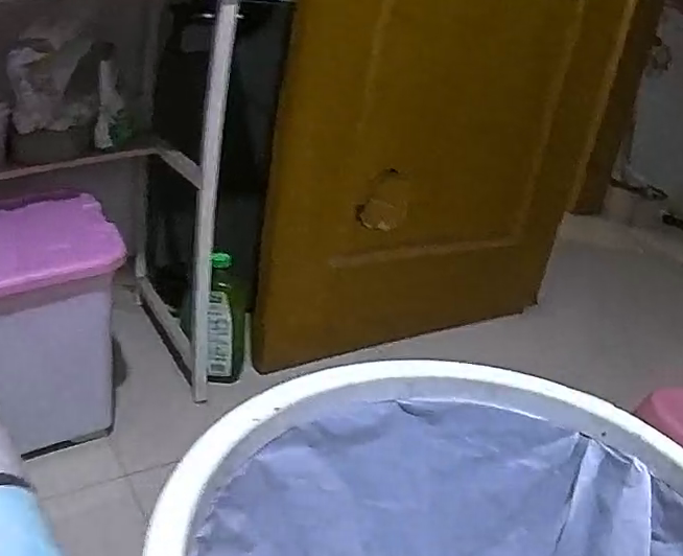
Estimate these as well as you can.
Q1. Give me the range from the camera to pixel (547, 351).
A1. 148 centimetres

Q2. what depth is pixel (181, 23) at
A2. 117 centimetres

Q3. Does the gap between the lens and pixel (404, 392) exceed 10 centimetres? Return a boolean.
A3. true

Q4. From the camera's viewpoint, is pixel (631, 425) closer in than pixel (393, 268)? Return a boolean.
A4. true

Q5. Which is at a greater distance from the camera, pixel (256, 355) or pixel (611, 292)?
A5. pixel (611, 292)

